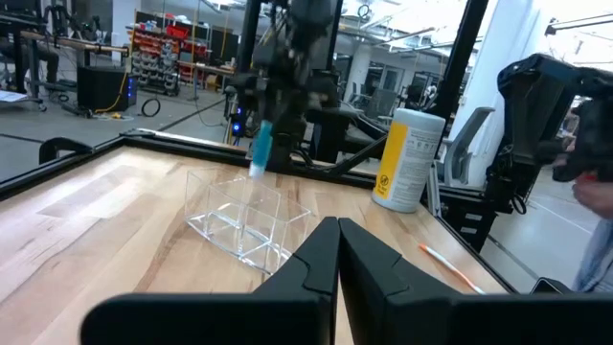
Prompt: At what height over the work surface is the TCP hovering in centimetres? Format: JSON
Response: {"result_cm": 16.9}

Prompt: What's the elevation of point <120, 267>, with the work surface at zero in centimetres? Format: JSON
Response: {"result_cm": 0.0}

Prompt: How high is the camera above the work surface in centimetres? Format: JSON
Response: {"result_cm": 22.7}

